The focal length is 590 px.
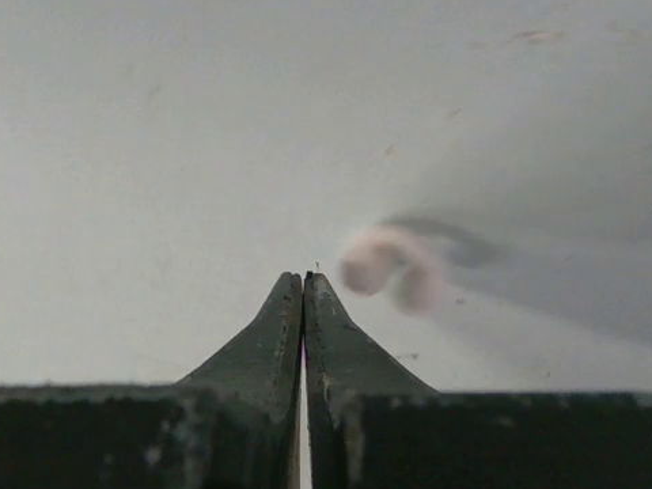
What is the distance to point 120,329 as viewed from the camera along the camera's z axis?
0.195m

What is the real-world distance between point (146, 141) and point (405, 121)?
0.070 m

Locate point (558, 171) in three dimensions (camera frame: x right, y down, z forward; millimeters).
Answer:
(58, -18, 146)

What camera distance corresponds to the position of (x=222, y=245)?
0.561ft

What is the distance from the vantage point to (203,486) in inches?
1.25

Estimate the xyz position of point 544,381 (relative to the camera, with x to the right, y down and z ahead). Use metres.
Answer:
(0.066, 0.041, 0.181)

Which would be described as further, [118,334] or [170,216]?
[118,334]

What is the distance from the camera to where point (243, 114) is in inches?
5.85

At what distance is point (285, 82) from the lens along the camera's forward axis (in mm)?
143

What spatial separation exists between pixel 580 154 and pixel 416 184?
40 millimetres

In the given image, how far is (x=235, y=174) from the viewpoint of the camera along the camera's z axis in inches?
6.22

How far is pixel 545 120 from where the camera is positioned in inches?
5.49

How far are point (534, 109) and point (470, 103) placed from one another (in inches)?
0.59

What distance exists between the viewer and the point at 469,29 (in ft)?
0.428

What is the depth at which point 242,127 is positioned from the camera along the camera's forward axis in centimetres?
15.0

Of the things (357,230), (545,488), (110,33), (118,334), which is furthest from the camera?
(118,334)

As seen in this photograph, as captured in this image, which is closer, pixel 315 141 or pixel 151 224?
pixel 315 141

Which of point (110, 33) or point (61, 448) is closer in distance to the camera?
point (61, 448)

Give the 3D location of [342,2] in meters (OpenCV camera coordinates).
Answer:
(0.004, -0.055, 0.131)

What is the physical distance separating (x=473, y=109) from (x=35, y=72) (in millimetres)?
114

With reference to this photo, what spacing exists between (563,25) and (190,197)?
0.103 meters

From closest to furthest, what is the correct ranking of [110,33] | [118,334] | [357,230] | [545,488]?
[545,488], [110,33], [357,230], [118,334]

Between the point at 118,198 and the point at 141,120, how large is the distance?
0.088ft
